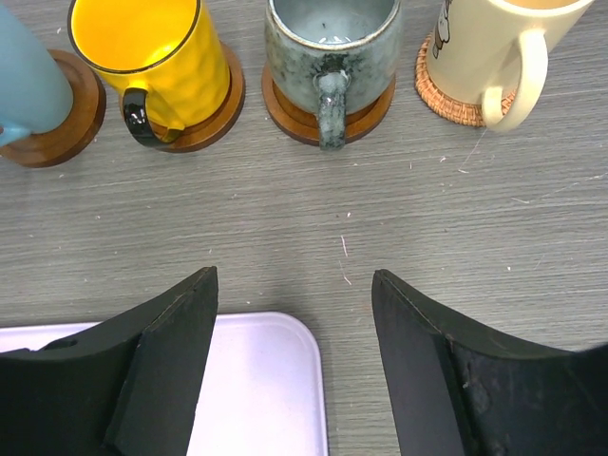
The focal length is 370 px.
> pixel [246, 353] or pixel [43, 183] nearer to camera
Pixel [246, 353]
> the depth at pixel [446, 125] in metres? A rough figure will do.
0.30 m
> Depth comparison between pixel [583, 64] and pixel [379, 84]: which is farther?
Pixel [583, 64]
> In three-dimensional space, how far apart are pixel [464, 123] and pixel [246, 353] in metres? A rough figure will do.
0.25 m
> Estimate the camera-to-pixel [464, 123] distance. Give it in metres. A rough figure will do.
0.29 m
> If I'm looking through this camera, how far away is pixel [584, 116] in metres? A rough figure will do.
0.29 m
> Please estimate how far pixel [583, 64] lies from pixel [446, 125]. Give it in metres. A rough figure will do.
0.12 m
